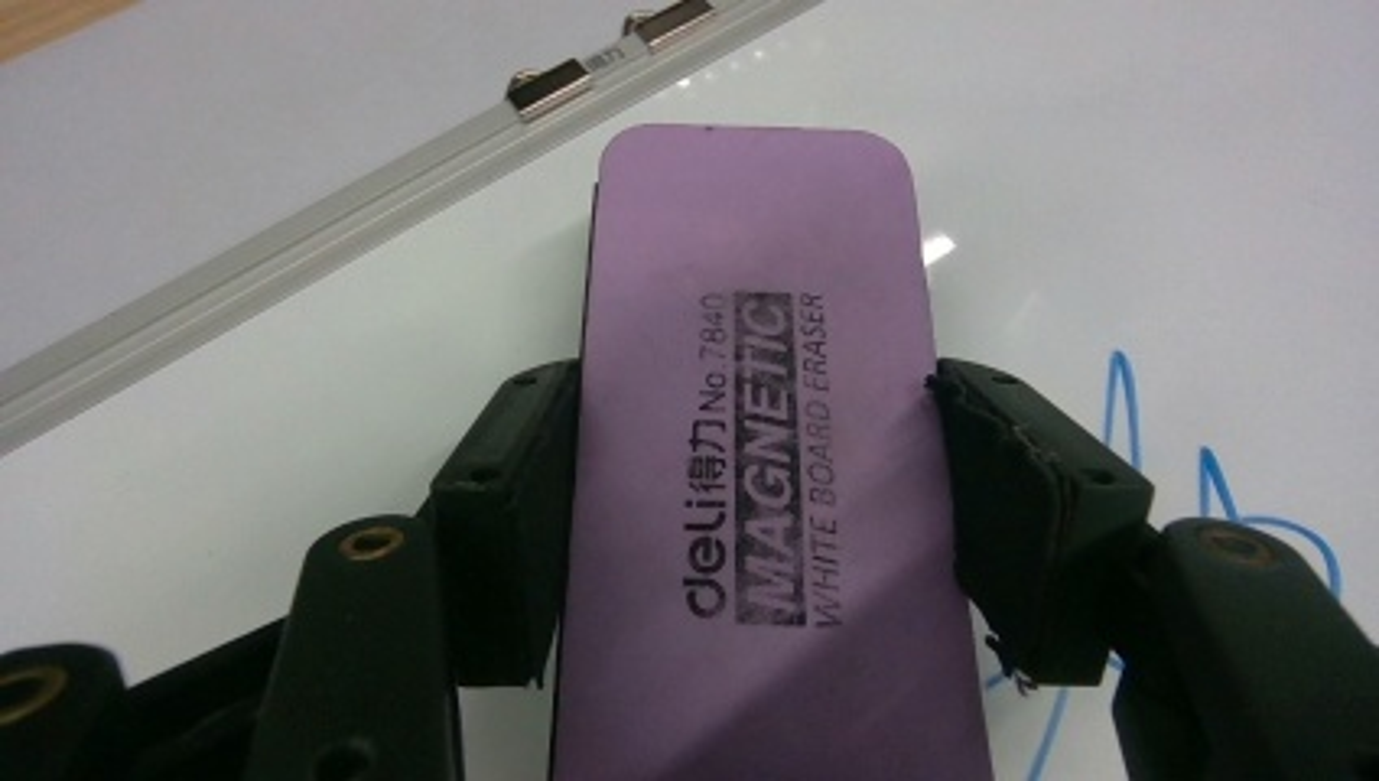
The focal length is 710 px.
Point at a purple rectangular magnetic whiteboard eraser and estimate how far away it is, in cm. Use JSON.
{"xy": [769, 658], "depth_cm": 7.7}
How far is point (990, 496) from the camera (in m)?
0.077
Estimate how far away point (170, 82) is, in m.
0.183
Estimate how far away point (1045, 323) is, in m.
0.131
